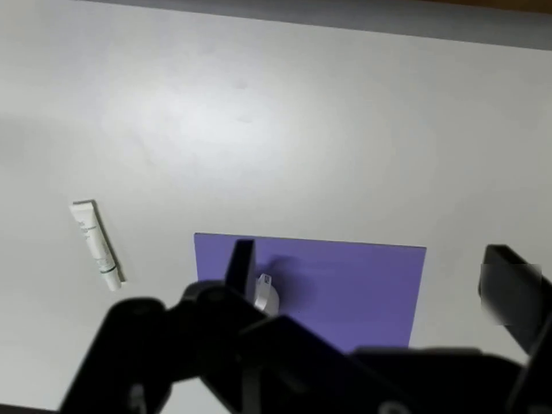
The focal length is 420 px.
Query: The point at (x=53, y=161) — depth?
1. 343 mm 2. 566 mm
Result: 2
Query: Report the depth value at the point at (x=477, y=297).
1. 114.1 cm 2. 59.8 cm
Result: 2
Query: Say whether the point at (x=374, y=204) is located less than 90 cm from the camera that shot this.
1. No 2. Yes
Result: 2
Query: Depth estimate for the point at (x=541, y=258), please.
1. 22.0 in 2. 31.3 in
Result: 1
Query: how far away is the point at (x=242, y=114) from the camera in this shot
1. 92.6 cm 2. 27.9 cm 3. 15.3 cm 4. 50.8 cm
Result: 4
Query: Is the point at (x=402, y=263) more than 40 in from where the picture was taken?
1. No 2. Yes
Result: 1
